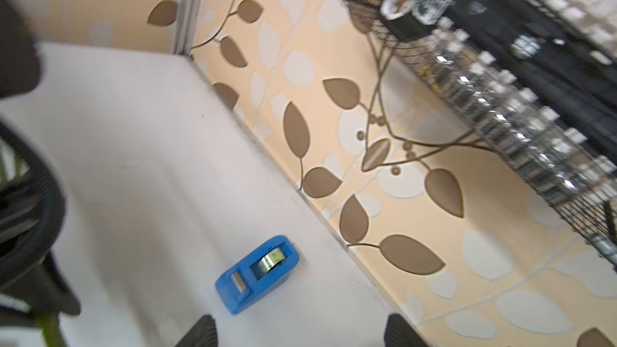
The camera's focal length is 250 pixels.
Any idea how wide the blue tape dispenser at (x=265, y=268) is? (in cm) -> Around 5.6 cm across.
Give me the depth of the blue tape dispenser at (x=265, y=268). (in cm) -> Its depth is about 35.6 cm.
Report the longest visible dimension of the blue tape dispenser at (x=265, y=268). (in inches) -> It's 4.8 in long.
